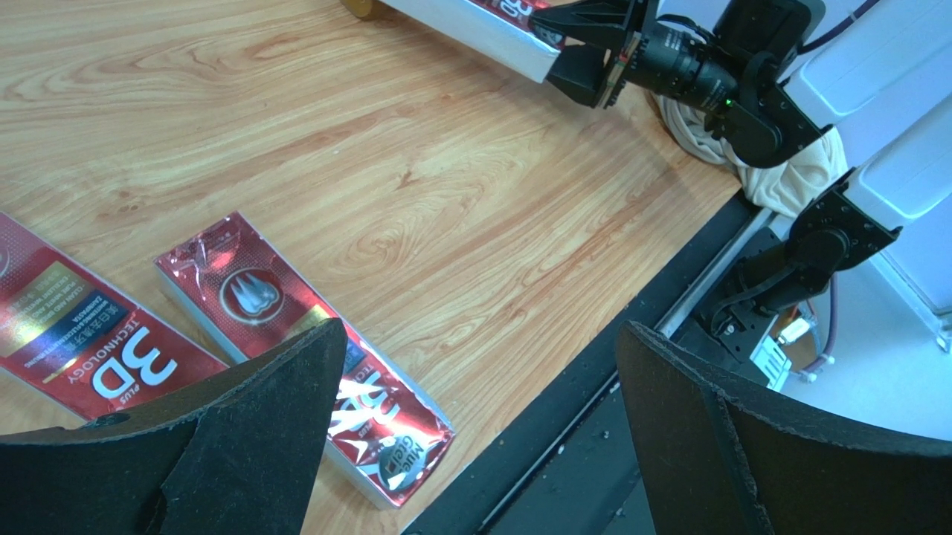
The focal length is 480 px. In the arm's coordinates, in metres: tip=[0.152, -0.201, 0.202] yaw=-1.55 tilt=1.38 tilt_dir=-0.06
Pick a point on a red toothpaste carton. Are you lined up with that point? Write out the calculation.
Red toothpaste carton: at (87, 346)
Going straight down, the gripper lands at: (375, 422)
Error right in the picture ≈ -0.149 m
Error up in the picture ≈ 0.023 m
Picture right, in the arm's axes = (cos(yaw), sin(yaw)) = (cos(-1.55), sin(-1.55)) = (0.021, -1.000)
Picture up, in the arm's axes = (-sin(yaw), cos(yaw)) = (1.000, 0.021)
Move = error right × picture right + error up × picture up = -0.149 × (0.021, -1.000) + 0.023 × (1.000, 0.021) = (0.020, 0.149) m
Goal = tip + move = (0.152, -0.201) + (0.020, 0.149) = (0.172, -0.052) m
Length of the move = √(0.020² + 0.149²) = 0.150 m
Lined up (within 0.02 m)? 0.150 ≥ 0.02, so no
